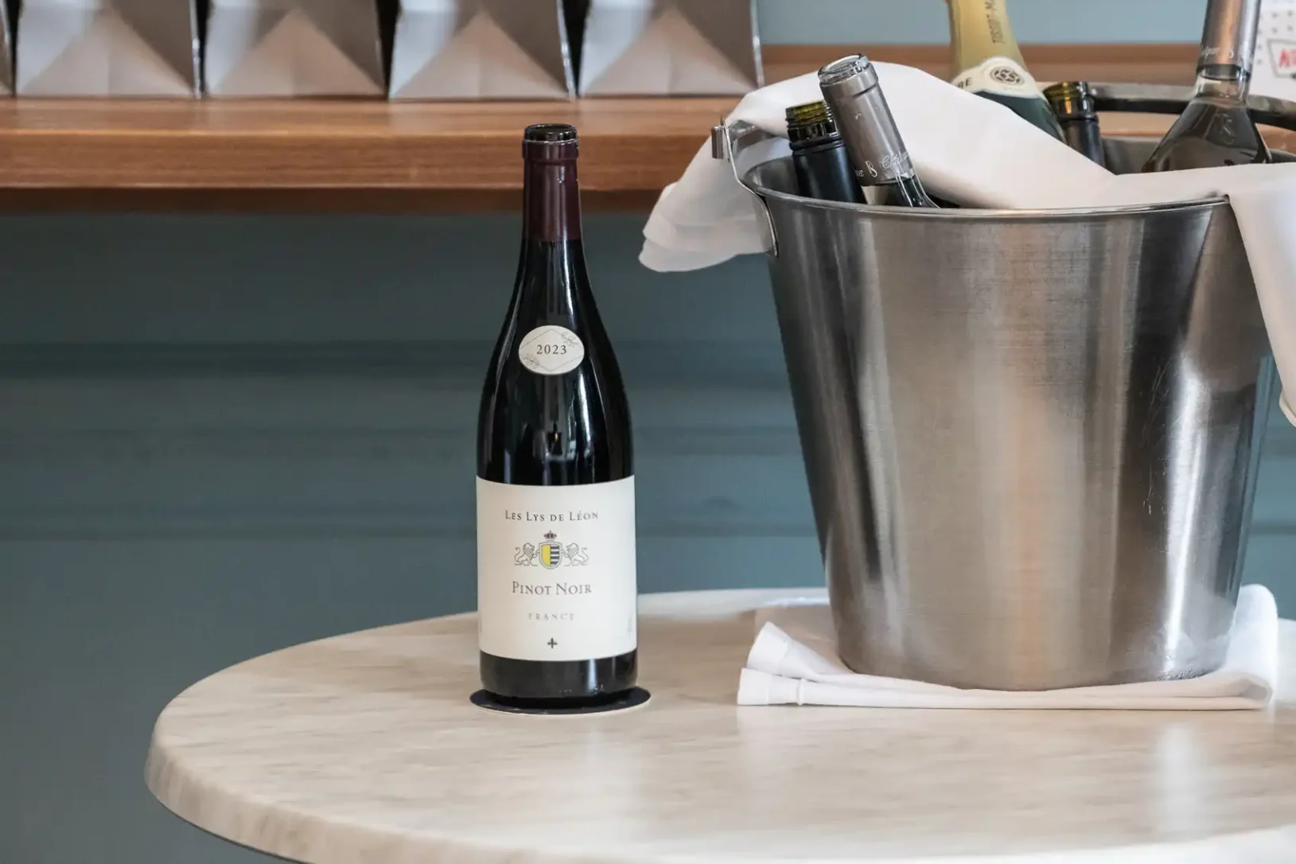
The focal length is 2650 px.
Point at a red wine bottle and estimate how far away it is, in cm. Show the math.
Location: (554, 468)
Opposite edges: (550, 126), (559, 707)
Apparent size = √((559 − 550)² + (707 − 126)²) = 581 px
Actual size ≈ 28.9 cm
Distance from the camera = focal length × actual size ÷ apparent size = 2650 × 28.9 ÷ 581 = 131.8 cm
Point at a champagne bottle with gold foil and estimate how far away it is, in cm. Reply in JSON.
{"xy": [989, 36], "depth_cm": 148.7}
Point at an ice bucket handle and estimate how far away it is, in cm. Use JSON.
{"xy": [1105, 96], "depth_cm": 143.0}
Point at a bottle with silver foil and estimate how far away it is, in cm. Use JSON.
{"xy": [1221, 78], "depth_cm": 132.8}
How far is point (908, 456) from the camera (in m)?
1.26
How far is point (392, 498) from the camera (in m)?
1.95
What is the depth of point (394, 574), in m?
1.96
